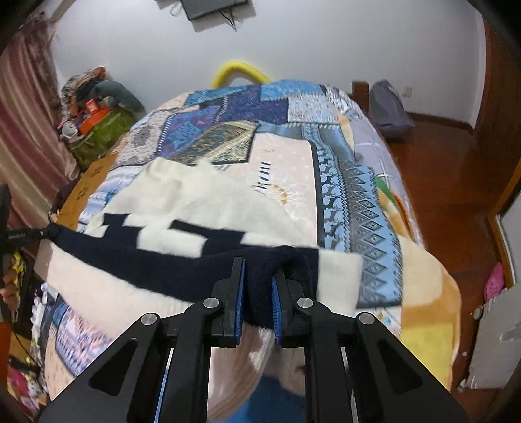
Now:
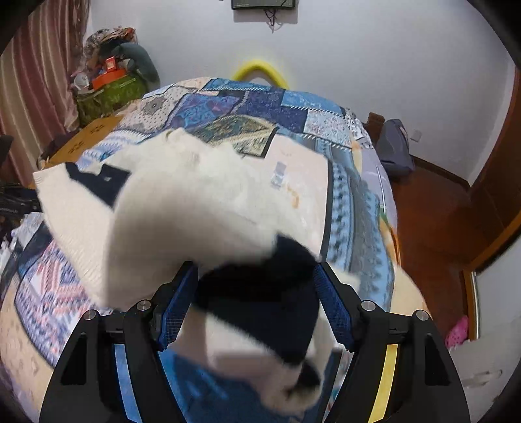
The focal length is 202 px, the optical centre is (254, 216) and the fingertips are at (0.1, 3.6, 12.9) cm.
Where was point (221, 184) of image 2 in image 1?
[206, 203]
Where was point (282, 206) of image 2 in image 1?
[270, 206]
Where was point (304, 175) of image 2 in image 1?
[290, 167]
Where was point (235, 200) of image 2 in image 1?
[222, 215]
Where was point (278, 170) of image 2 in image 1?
[263, 170]
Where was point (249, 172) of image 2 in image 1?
[231, 184]
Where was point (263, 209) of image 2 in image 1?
[251, 215]
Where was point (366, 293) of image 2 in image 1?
[373, 275]
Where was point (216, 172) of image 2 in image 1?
[200, 193]
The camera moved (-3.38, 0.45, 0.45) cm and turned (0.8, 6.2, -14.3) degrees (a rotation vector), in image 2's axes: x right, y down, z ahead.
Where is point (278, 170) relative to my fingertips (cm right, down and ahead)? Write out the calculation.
In image 1: (263, 170)
Lens distortion: small
Without the rotation = (263, 170) rotated by (-0.8, -6.2, 14.3) degrees = (252, 174)
Shift in x = 252 − 278 = -26 px
Pixels from centre = 252 − 254 = -2 px
Depth = (focal length × move right − pixels from centre × move ahead) ÷ shift = (202 × (-3.38) − (-2) × 0.45) ÷ (-26) = (-682.76 − (-0.9)) ÷ (-26) = -681.86 ÷ (-26) = 26.2 cm
Right of the camera ≈ 3.3 cm
Down from the camera ≈ -6.0 cm
From the fingertips = (right, down, depth) − fingertips = (3.3, -6.0, 26.2) − (0.1, 3.6, 12.9) = (3.2, -9.6, 13.3) cm
If I closed now, would that point be between the fingertips? no
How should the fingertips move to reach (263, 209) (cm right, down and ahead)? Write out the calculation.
In image 1: (251, 215)
Lens distortion: small
Without the rotation = (251, 215) rotated by (-0.8, -6.2, 14.3) degrees = (229, 214)
Shift in x = 229 − 263 = -34 px
Pixels from centre = 229 − 254 = -25 px
Depth = (focal length × move right − pixels from centre × move ahead) ÷ shift = (202 × (-3.38) − (-25) × 0.45) ÷ (-34) = (-682.76 − (-11.25)) ÷ (-34) = -671.51 ÷ (-34) = 19.8 cm
Right of the camera = (x − centre x) × depth ÷ focal length = (263 − 254) × 19.8 ÷ 202 = 0.9 cm
Down from the camera = (y − centre y) × depth ÷ focal length = (209 − 216) × 19.8 ÷ 202 = -0.7 cm
From the fingertips = (right, down, depth) − fingertips = (0.9, -0.7, 19.8) − (0.1, 3.6, 12.9) = (0.8, -4.3, 6.9) cm
If I closed now, would that point be between the fingertips? no
